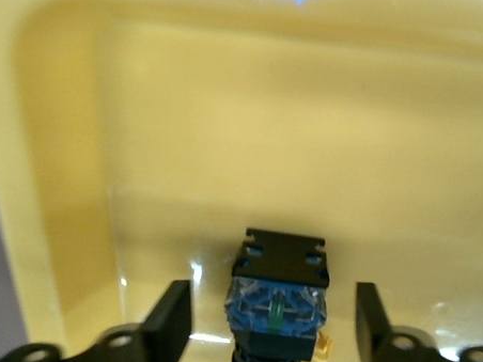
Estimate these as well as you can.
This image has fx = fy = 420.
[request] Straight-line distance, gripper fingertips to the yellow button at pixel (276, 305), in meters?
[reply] about 0.018 meters
